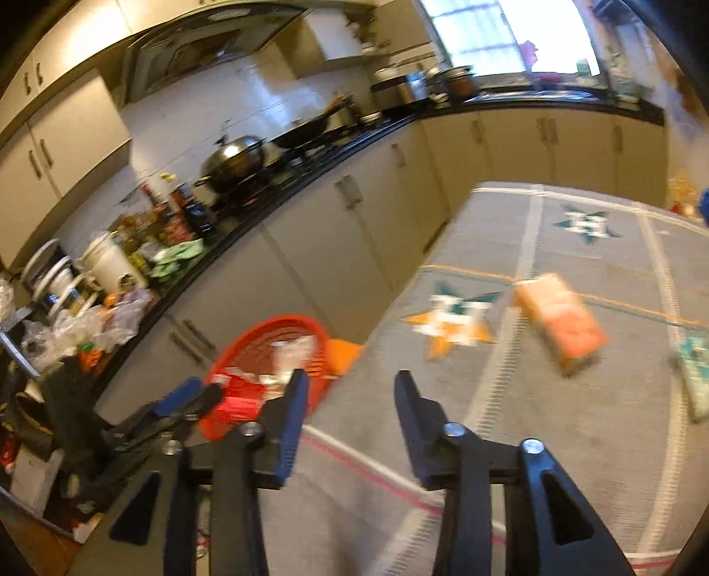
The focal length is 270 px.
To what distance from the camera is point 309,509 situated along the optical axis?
0.181 meters

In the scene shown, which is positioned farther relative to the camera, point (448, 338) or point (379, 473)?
point (448, 338)

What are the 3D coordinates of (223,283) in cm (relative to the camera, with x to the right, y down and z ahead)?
(-36.8, -6.5, 73.5)

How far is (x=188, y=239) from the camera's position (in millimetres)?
774

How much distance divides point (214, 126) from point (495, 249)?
4.431 ft

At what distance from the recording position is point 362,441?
21.3 cm

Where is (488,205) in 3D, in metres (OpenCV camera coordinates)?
(0.233, -0.168, 0.390)

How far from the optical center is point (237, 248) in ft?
2.442

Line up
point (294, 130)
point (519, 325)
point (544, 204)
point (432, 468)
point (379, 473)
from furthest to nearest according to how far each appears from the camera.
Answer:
point (294, 130) > point (544, 204) > point (519, 325) > point (379, 473) > point (432, 468)

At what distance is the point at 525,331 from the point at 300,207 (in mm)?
818

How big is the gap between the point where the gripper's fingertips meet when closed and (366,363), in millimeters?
145

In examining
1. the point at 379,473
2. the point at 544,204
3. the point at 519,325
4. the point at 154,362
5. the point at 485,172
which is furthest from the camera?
the point at 485,172

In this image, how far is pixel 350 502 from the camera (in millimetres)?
175

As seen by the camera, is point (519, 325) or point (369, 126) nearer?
point (519, 325)

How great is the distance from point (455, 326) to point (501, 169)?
1381 mm

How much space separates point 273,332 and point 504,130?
4.640 ft

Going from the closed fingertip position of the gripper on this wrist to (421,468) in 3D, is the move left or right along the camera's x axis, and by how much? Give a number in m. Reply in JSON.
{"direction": "right", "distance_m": 0.020}

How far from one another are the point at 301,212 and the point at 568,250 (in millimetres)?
803

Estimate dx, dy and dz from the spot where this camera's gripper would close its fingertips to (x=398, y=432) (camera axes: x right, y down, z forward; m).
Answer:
(0.039, 0.069, 0.078)

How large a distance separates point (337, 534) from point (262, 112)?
1644 mm

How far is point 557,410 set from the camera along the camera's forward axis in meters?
0.158

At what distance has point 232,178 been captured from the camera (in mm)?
902

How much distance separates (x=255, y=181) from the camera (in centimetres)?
98.5

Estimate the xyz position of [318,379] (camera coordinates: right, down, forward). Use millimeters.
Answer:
(-32, 76, 273)

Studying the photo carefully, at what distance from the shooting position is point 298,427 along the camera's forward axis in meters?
0.090

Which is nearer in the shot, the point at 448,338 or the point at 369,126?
the point at 448,338

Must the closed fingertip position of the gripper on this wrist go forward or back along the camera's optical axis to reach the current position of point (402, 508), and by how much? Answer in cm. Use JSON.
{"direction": "forward", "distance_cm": 3.0}
